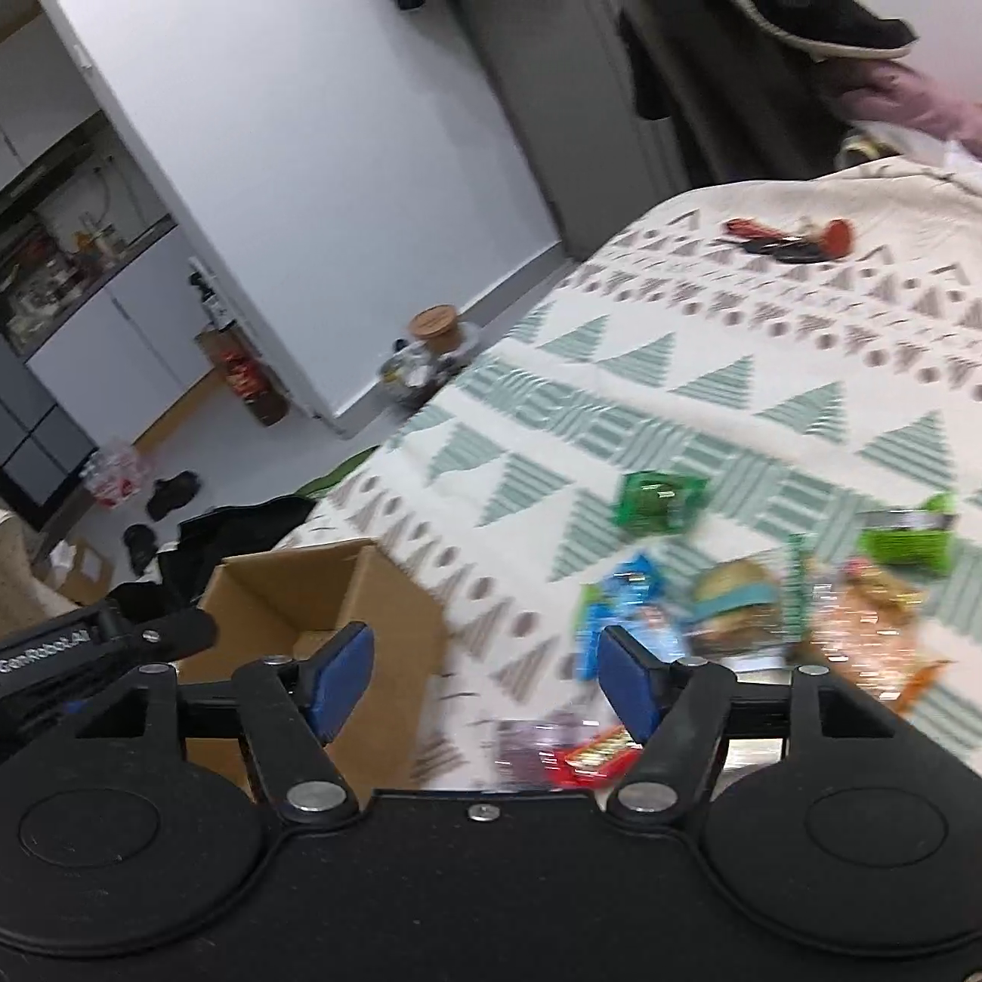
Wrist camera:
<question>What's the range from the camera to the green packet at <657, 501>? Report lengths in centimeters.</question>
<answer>34.3</answer>
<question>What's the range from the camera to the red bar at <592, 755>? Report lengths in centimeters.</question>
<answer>25.8</answer>
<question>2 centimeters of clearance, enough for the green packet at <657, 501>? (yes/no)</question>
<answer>No</answer>
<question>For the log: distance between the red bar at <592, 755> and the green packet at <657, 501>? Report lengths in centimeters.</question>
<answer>16.2</answer>
